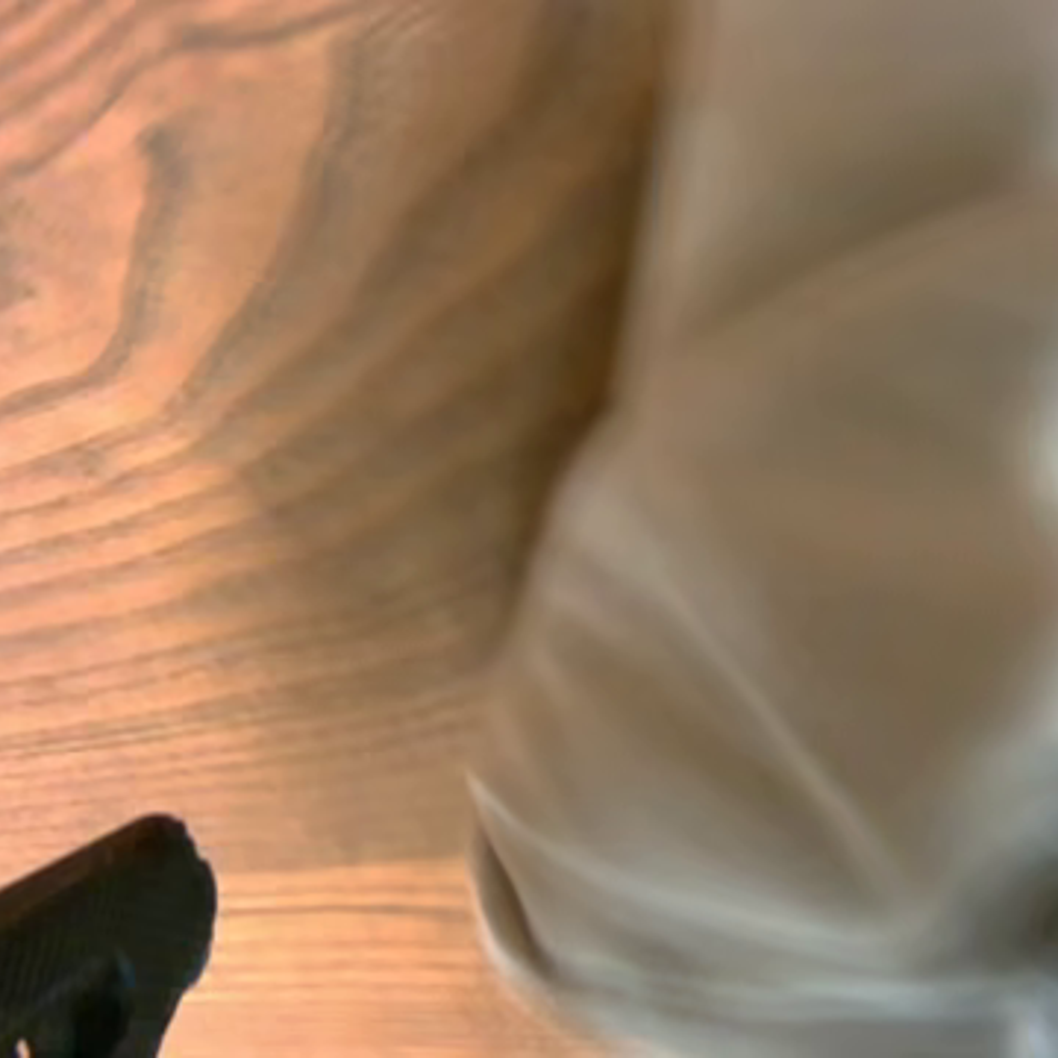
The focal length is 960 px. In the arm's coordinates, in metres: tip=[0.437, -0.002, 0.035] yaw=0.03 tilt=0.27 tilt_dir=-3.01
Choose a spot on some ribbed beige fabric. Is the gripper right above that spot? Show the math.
Ribbed beige fabric: at (812, 789)
Going straight down, the gripper lands at: (716, 683)
Offset right in the image ~ 0.014 m
Offset up in the image ~ -0.011 m
Image right, in the arm's axes = (cos(yaw), sin(yaw)) = (cos(0.03), sin(0.03)) = (1.000, 0.030)
Image up, in the arm's axes = (-sin(yaw), cos(yaw)) = (-0.030, 1.000)
Move = offset right * image right + offset up * image up = 0.014 * (1.000, 0.030) + (-0.011) * (-0.030, 1.000) = (0.014, -0.011) m
New position = tip + move = (0.437, -0.002) + (0.014, -0.011) = (0.451, -0.013) m
Distance to move = sqrt(0.014**2 + (-0.011)**2) = 0.018 m
Lined up (within 0.02 m)? 0.018 < 0.02, so yes
